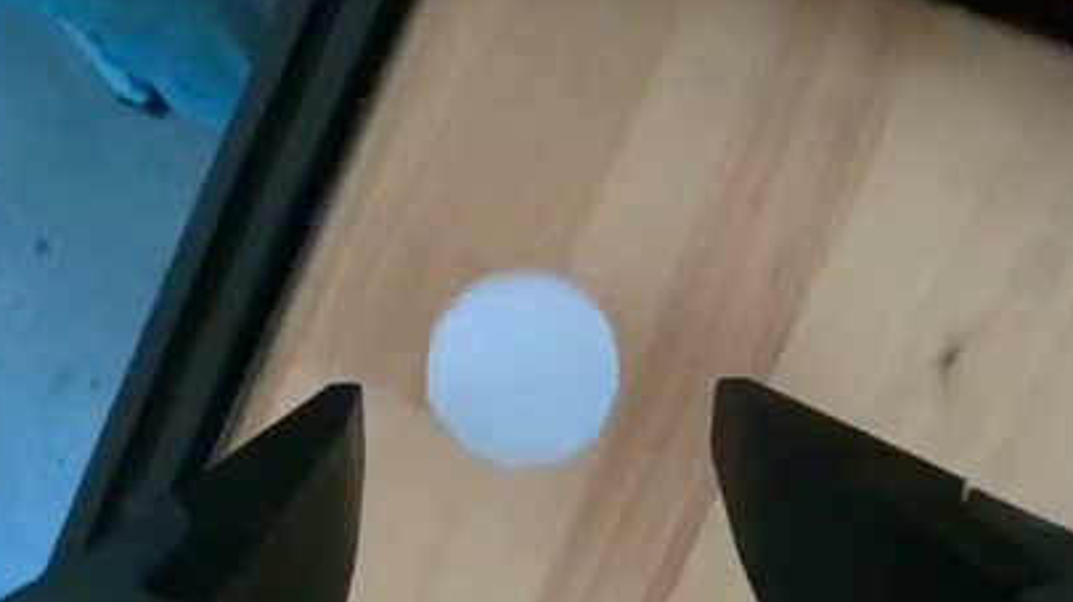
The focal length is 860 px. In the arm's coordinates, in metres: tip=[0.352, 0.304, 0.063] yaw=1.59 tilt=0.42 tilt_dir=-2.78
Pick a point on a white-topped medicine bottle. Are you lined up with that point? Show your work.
White-topped medicine bottle: at (525, 364)
Where the gripper would land: (560, 413)
Gap right in the picture ≈ -0.005 m
Gap up in the picture ≈ 0.007 m
Picture right, in the arm's axes = (cos(yaw), sin(yaw)) = (cos(1.59), sin(1.59)) = (-0.019, 1.000)
Picture up, in the arm's axes = (-sin(yaw), cos(yaw)) = (-1.000, -0.019)
Move = gap right × picture right + gap up × picture up = -0.005 × (-0.019, 1.000) + 0.007 × (-1.000, -0.019) = (-0.007, -0.005) m
New position = tip + move = (0.352, 0.304) + (-0.007, -0.005) = (0.345, 0.299) m
Distance to move = √((-0.007)² + (-0.005)²) = 0.009 m
Lined up (within 0.02 m)? 0.009 < 0.02, so yes
